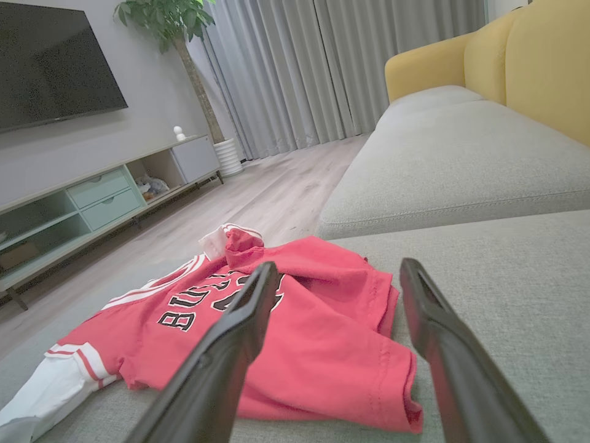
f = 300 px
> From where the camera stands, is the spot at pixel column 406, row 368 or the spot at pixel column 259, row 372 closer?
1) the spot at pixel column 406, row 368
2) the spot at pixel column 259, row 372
1
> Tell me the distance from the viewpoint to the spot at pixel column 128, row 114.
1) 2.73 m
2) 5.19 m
1
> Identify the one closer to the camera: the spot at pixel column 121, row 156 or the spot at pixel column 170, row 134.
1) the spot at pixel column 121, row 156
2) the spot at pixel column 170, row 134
1
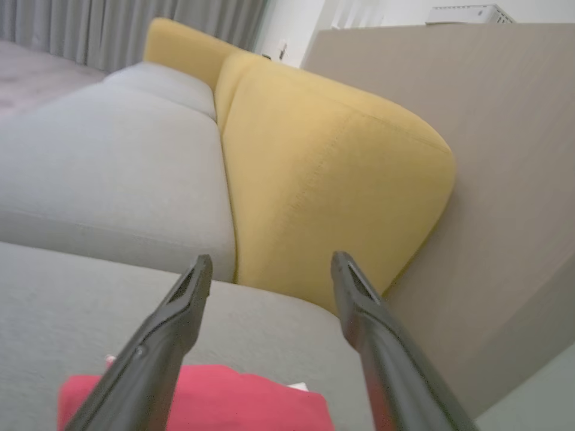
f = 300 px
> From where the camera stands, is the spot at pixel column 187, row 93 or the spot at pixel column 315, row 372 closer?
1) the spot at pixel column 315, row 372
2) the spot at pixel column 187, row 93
1
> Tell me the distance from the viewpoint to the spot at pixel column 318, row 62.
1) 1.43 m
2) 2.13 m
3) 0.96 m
1
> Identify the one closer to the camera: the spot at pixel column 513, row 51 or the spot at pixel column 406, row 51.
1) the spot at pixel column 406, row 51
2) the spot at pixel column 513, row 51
2
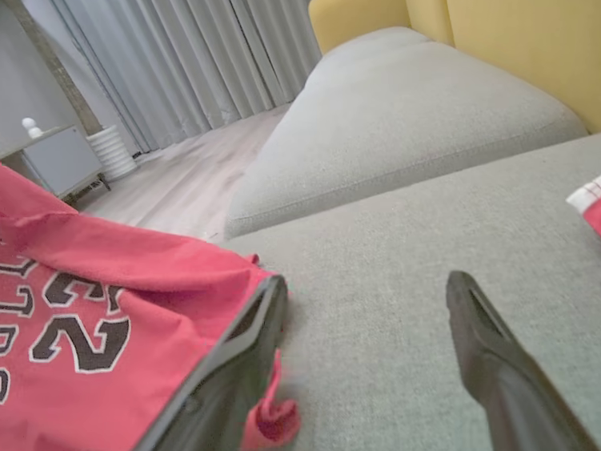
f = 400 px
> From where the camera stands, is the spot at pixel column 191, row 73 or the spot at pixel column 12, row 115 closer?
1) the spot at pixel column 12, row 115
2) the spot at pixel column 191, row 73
1
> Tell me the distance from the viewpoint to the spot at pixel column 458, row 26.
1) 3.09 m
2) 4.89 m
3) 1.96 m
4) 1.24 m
4
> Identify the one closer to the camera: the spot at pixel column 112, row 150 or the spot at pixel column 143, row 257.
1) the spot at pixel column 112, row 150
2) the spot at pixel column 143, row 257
2
